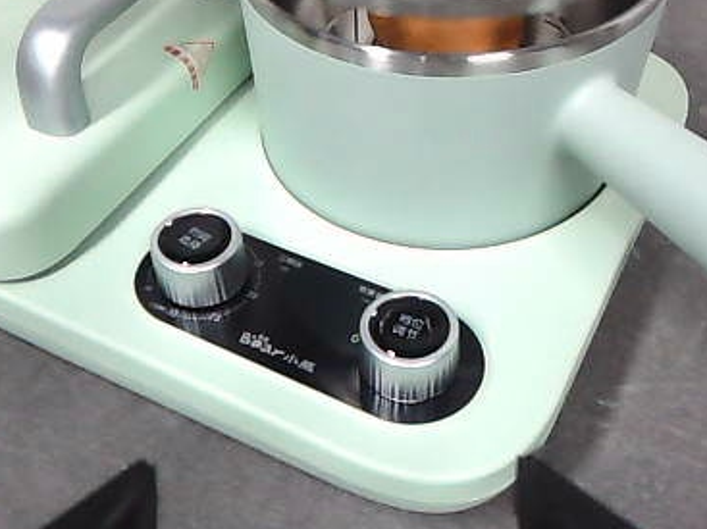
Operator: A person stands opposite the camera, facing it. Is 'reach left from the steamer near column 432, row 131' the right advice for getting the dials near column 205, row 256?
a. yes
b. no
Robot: b.
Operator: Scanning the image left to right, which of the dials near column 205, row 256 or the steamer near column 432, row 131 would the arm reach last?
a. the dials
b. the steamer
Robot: b.
